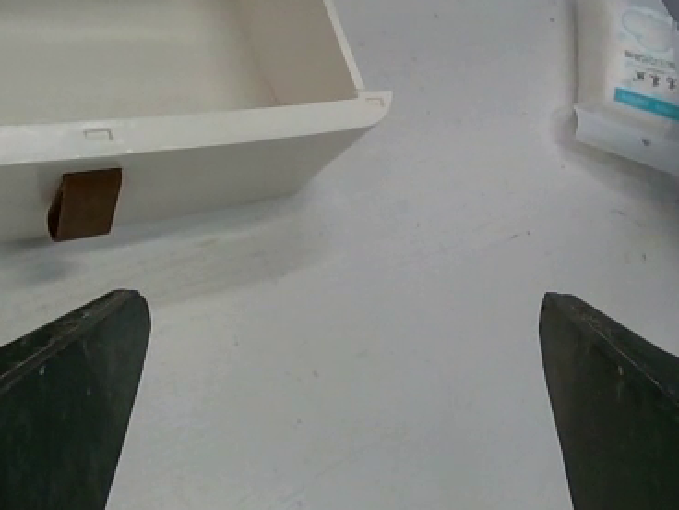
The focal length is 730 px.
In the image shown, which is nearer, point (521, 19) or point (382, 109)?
point (382, 109)

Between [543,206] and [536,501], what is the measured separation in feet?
0.611

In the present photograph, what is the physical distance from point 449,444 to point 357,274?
98 millimetres

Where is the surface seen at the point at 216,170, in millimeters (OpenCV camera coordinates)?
(-49, -34, 293)

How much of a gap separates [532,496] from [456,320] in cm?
10.0

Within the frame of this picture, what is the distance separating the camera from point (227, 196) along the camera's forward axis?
13.14 inches

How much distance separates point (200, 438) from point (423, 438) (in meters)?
0.116

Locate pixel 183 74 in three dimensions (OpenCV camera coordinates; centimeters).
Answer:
(-7.7, -8.9, 35.8)

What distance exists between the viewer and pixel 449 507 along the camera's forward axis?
14.00 inches

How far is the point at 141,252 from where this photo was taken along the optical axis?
0.317 metres

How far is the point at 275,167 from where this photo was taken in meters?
0.315

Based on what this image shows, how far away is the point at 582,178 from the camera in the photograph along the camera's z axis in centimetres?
50.4

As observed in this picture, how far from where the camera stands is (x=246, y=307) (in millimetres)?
334

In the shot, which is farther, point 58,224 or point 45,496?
point 58,224

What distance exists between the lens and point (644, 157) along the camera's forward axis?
1.668 ft

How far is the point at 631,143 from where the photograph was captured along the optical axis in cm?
50.2

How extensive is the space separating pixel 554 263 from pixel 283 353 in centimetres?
20.6

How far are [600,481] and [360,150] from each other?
12.07 inches

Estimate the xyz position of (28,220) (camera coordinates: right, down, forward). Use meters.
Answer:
(-0.117, -0.013, 0.276)

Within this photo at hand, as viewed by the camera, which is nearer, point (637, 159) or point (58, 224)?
point (58, 224)

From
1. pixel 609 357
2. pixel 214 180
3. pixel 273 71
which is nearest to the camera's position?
pixel 609 357

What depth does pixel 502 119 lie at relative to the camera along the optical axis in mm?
479

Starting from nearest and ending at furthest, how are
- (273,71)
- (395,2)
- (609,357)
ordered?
(609,357), (273,71), (395,2)
